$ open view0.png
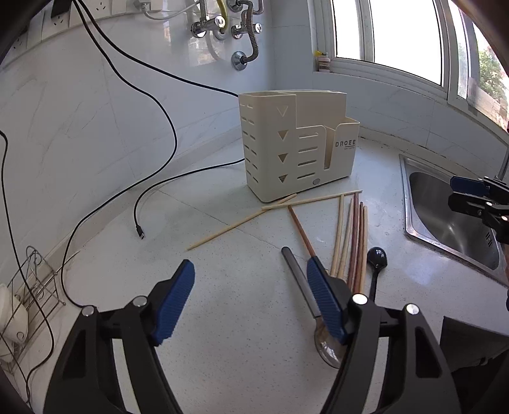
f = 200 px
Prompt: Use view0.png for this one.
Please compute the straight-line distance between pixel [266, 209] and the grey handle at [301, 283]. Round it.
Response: 0.14 metres

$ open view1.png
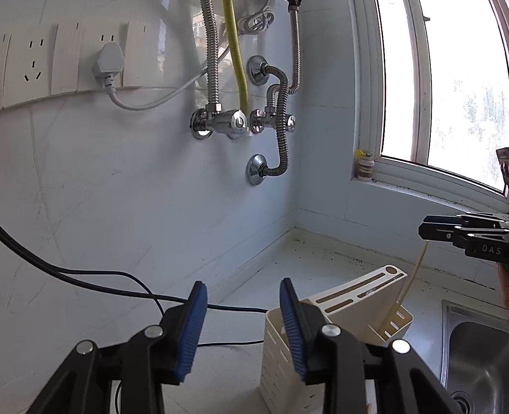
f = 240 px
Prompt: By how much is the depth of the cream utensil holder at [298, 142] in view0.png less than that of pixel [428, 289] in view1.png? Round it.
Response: 0.19 metres

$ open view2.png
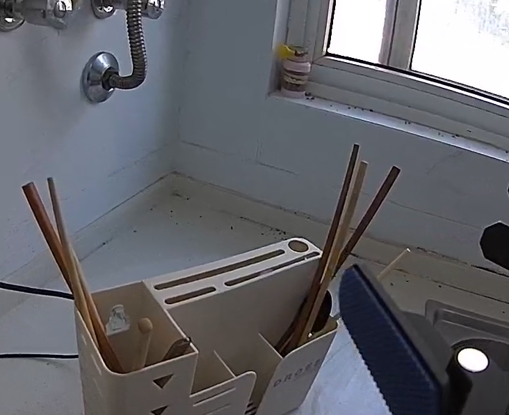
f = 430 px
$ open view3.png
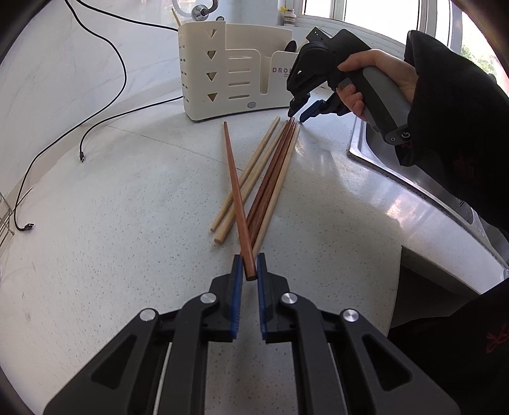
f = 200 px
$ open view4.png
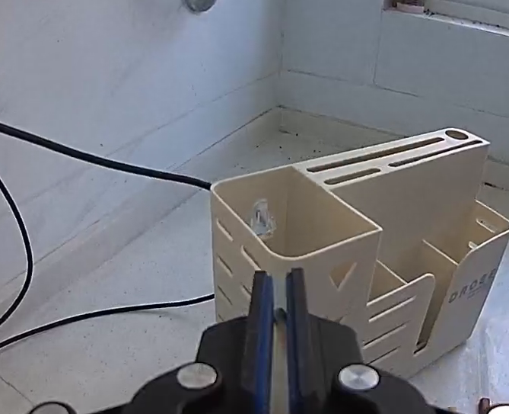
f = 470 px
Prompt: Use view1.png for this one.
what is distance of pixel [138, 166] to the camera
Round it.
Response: 0.27 metres

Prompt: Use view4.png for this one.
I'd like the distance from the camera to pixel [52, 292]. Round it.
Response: 0.41 metres

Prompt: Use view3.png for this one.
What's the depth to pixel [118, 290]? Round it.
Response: 0.12 metres

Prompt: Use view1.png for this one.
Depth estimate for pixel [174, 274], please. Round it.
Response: 0.36 metres

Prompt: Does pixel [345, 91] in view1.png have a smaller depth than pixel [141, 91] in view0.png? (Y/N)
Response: N

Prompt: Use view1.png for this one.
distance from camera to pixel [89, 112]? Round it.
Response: 0.20 metres

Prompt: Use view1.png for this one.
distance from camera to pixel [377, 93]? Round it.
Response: 0.54 metres

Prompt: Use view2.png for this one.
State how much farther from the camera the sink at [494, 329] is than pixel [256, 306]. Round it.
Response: 0.22 metres

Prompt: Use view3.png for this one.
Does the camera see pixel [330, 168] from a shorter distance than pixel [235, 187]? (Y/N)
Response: N

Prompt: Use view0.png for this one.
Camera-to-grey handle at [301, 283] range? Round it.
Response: 0.21 metres

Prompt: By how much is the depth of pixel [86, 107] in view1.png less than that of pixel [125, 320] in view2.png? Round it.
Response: 0.11 metres

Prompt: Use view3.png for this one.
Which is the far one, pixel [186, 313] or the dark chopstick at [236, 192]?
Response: the dark chopstick at [236, 192]

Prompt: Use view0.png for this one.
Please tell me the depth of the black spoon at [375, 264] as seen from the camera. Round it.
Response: 0.21 metres

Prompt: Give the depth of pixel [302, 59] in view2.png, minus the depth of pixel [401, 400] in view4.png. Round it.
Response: 0.57 metres

